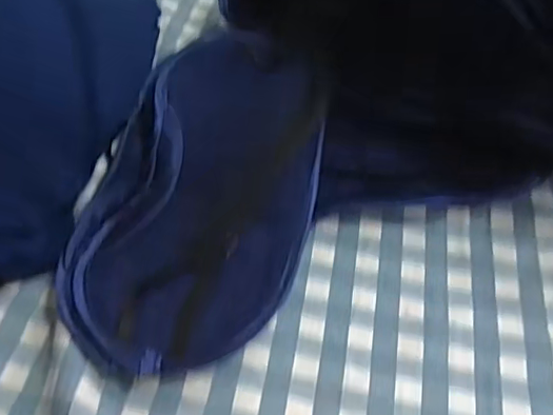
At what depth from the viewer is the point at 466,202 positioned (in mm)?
289

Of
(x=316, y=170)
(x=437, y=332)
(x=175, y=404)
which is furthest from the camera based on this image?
(x=316, y=170)

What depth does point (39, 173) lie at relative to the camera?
0.853 feet

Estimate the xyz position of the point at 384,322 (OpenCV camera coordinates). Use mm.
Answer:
(45, 48, 250)

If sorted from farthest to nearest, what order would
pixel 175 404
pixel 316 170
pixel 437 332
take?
pixel 316 170 → pixel 437 332 → pixel 175 404

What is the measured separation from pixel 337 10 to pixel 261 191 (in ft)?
0.349

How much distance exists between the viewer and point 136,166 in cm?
27.7

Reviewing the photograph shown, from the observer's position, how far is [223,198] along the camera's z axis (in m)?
0.267

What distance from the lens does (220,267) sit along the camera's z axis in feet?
0.824

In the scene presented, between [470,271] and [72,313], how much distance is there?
17.1 cm

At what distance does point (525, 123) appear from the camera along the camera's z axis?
0.300 m

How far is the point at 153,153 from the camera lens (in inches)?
11.08

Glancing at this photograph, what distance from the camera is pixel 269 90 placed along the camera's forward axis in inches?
11.59

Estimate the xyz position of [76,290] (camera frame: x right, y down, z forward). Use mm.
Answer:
(-81, 34, 235)

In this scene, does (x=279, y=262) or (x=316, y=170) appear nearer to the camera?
(x=279, y=262)

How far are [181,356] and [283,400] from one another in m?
0.043

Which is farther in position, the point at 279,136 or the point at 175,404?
the point at 279,136

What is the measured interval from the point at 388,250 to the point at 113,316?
12.5 cm

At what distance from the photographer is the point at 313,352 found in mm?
240

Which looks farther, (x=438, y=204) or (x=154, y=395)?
(x=438, y=204)

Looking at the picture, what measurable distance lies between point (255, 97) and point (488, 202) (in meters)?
0.123

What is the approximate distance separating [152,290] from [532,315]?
0.159m

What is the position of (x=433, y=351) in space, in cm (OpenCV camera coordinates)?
(6.3, 5.8, 24.2)
